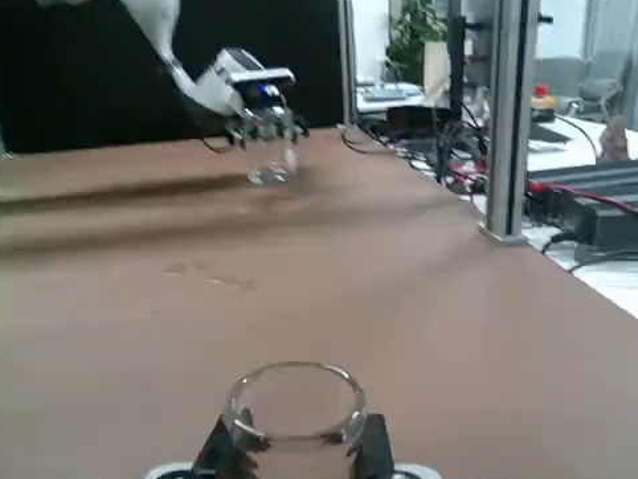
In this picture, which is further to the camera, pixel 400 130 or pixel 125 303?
pixel 400 130

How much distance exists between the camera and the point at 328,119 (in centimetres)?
181.0

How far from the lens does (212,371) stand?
45.2 centimetres

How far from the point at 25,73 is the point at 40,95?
75 mm

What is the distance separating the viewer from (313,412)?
0.141 meters

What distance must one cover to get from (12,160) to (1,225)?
0.814 m

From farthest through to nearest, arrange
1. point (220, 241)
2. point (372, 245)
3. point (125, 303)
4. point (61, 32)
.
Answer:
point (61, 32) → point (220, 241) → point (372, 245) → point (125, 303)

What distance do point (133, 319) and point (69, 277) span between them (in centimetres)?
18.2

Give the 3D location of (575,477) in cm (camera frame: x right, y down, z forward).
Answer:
(16.1, 14.9, 31.0)

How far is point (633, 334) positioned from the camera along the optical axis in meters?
0.459

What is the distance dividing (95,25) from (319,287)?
4.676 feet

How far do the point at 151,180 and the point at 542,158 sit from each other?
2.919ft

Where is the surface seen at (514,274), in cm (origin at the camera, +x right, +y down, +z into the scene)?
(23.0, 4.2, 59.6)

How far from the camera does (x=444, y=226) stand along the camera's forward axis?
769mm

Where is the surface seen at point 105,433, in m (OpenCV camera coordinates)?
(-0.161, 0.146, 0.383)

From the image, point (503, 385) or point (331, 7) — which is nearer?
point (503, 385)

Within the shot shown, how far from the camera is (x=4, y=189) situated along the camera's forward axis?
1.228 metres

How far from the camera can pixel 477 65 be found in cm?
151.3

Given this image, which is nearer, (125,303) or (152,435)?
(152,435)

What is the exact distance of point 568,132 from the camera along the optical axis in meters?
1.387

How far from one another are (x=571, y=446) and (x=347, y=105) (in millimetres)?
1583

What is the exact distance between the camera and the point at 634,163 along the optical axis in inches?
33.59

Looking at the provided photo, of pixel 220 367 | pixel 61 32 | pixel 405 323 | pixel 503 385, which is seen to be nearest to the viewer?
pixel 503 385
